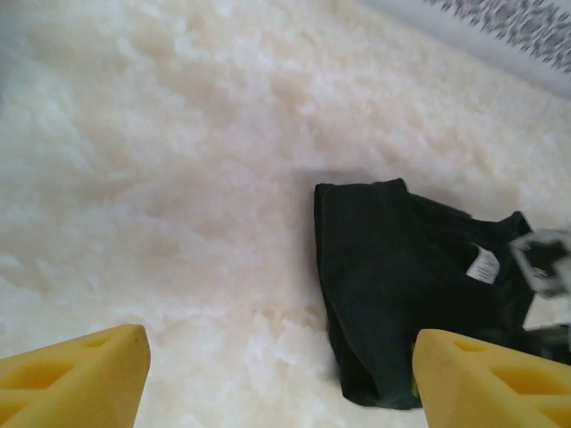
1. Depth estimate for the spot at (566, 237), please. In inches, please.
8.5 in.
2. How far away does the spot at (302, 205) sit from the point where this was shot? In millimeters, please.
310 mm.
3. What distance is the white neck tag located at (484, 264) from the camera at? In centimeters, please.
26.7 cm.
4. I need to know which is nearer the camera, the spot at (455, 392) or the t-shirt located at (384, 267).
The spot at (455, 392).
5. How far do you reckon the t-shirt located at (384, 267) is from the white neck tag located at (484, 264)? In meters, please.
0.083 m.
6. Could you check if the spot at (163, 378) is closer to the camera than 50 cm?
Yep.
